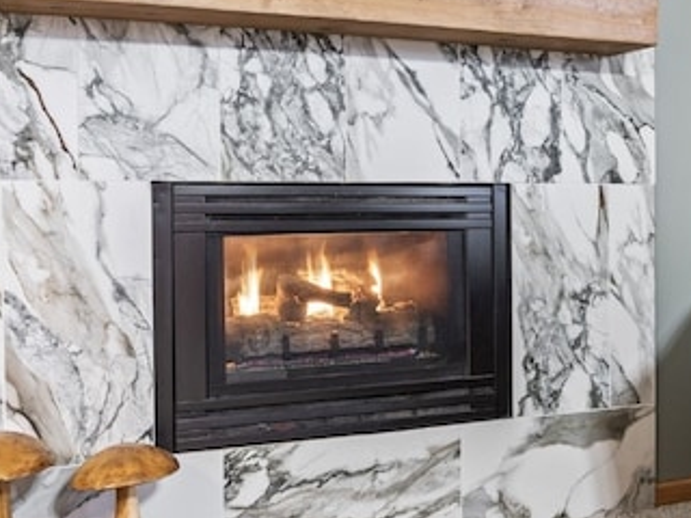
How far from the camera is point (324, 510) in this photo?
2125 millimetres

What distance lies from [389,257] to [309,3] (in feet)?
2.23

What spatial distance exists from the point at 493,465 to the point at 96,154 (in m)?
1.29

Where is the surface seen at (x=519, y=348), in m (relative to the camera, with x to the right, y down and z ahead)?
(0.46, 0.24, 2.30)

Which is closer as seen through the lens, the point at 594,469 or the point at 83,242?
the point at 83,242

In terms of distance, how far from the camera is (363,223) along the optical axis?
6.95ft

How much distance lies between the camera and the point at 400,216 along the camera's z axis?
2.15 meters

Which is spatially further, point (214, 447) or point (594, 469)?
point (594, 469)

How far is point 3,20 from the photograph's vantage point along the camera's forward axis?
1.81 metres

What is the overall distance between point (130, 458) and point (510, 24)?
4.24ft

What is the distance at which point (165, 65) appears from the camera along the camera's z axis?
1.94m

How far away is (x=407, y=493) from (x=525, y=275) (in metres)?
0.65

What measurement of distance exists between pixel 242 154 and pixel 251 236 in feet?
0.64

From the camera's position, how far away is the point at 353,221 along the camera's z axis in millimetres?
2107

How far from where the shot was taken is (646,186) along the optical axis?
2.43 meters

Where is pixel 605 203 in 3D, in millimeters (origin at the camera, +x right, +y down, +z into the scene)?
(724, -154, 2378)

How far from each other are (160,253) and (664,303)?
1.49m

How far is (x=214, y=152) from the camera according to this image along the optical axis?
1.99 meters

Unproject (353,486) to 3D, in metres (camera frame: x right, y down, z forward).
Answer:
(0.02, 0.56, 2.15)

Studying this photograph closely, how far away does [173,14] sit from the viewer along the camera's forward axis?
1.82 m
